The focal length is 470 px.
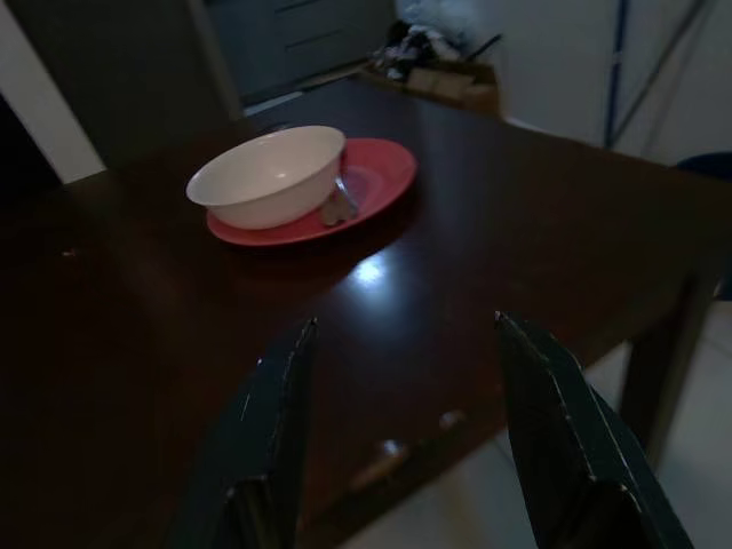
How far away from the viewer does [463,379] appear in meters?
0.268

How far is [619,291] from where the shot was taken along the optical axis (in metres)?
0.298

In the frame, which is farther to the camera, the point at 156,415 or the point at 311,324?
the point at 156,415

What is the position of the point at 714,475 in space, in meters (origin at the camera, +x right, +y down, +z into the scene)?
(0.593, 0.351, 0.819)

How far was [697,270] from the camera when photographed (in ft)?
1.038

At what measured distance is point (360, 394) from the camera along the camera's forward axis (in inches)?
10.87

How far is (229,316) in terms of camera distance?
36.7 centimetres

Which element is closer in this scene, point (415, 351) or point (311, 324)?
point (311, 324)

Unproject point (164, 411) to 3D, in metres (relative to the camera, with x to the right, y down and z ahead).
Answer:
(-0.135, 0.090, 0.305)

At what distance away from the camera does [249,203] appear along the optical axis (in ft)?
1.301

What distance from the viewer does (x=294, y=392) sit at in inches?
3.31

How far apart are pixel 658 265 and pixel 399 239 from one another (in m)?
0.185

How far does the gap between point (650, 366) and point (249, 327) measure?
1.178 ft

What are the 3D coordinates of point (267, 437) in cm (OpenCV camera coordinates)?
(-1.6, 2.5, 7.0)

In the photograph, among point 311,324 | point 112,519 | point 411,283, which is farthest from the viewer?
point 411,283

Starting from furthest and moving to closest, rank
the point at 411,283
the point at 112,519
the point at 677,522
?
the point at 411,283, the point at 112,519, the point at 677,522

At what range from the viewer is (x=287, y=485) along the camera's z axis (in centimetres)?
7.4

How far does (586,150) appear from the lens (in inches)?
17.25

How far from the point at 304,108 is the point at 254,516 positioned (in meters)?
0.769

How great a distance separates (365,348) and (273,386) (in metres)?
0.225

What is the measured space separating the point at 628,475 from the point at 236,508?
54 mm

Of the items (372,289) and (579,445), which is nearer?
(579,445)

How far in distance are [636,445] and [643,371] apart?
43.5 centimetres
